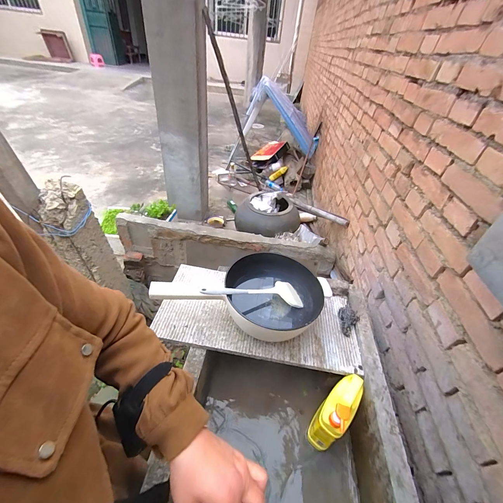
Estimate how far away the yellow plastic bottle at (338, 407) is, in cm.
65.5
